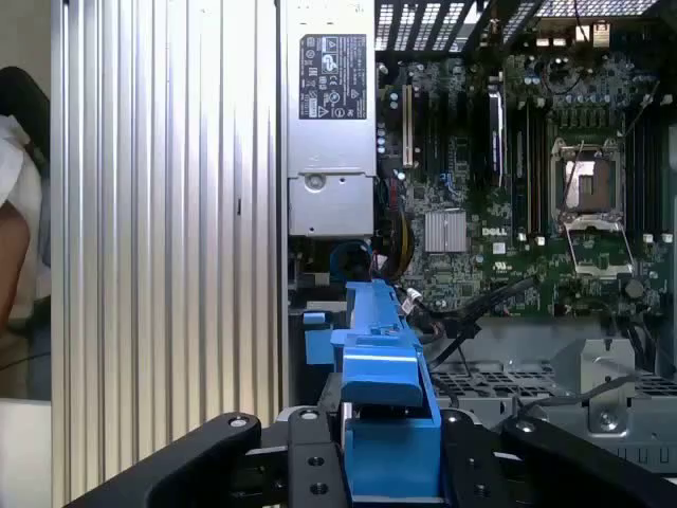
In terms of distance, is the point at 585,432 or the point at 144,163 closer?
the point at 585,432

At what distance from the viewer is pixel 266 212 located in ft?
1.56

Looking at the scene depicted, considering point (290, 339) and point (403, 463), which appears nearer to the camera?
point (403, 463)

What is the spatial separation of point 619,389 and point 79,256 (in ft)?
1.87

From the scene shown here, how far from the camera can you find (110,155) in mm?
474

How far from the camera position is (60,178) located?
47.4cm

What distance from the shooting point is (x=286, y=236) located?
1.004 ft

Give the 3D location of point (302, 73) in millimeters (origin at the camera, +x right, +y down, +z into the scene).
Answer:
(-27, -136, 306)

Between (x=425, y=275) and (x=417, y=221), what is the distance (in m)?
0.06

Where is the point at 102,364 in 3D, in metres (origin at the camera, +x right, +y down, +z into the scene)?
(-0.273, 0.122, 0.477)

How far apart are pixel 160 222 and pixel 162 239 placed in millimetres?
19

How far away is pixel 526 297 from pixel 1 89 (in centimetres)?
69.0

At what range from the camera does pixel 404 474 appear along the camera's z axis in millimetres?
103

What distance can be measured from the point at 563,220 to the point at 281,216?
0.31 meters

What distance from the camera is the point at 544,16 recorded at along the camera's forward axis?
405mm

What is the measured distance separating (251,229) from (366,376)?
389 mm

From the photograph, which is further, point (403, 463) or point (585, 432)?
point (585, 432)

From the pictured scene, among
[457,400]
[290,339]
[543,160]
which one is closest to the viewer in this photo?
[290,339]

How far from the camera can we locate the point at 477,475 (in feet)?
0.29

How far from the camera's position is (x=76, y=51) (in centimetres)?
47.7

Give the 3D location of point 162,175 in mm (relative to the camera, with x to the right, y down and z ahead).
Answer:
(-201, -95, 474)

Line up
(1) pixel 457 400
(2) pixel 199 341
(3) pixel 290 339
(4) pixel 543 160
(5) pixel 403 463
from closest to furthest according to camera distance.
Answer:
(5) pixel 403 463, (3) pixel 290 339, (1) pixel 457 400, (4) pixel 543 160, (2) pixel 199 341

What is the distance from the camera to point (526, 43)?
1.414 ft
